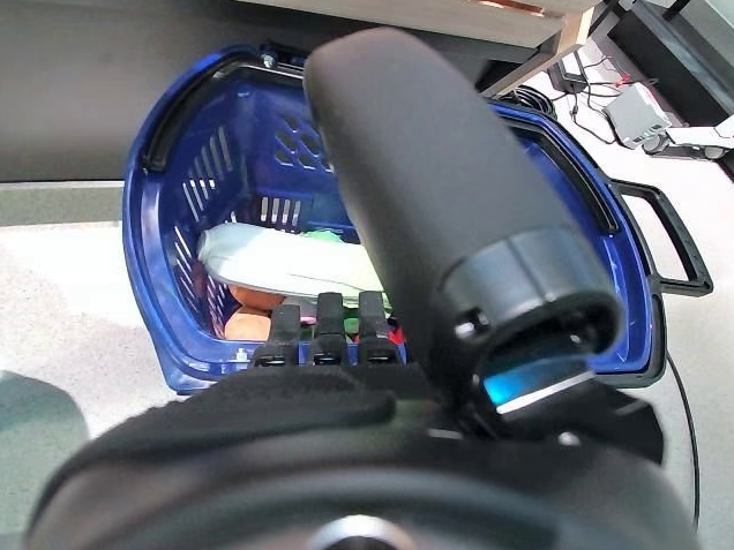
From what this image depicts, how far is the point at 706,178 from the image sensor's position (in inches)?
44.84

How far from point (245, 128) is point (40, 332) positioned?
0.380m

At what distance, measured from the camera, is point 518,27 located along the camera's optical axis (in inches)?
14.76

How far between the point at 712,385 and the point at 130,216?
3.622 ft

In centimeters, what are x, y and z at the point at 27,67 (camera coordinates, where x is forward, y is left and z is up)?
(33.3, 33.8, 20.7)

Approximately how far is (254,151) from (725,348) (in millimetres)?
1126

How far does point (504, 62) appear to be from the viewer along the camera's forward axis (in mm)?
465

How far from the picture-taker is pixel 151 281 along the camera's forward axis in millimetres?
214

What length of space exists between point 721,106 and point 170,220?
165.5cm

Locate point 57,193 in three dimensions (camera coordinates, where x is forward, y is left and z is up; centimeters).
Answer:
(51.6, 46.6, 12.4)

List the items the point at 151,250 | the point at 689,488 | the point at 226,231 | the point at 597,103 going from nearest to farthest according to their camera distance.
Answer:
the point at 151,250, the point at 226,231, the point at 689,488, the point at 597,103

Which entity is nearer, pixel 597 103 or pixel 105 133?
pixel 105 133

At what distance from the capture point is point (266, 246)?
13.55 inches

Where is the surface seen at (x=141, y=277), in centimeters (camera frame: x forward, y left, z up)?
(20.9, 13.6, -0.1)

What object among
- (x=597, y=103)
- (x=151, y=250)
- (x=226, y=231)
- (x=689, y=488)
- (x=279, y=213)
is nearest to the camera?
(x=151, y=250)

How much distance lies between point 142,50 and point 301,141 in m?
0.176

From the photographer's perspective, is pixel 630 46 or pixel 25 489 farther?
pixel 630 46

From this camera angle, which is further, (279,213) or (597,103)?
(597,103)

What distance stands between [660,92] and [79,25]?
1684mm

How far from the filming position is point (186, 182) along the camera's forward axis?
0.295 m

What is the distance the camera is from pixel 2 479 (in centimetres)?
37.8

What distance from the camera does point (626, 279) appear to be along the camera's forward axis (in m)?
0.346

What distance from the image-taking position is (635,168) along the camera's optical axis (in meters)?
1.036
